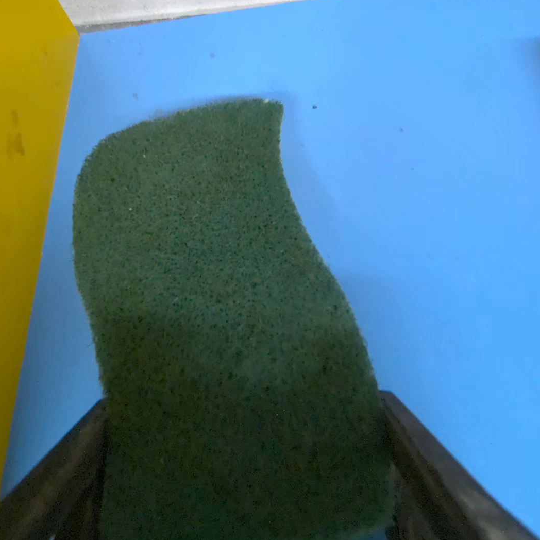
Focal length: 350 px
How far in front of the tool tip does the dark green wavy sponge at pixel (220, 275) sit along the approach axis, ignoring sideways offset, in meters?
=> 0.017 m
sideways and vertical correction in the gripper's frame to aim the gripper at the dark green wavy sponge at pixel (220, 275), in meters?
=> 0.006 m to the left, then 0.033 m up
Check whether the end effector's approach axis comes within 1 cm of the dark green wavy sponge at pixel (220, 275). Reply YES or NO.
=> NO
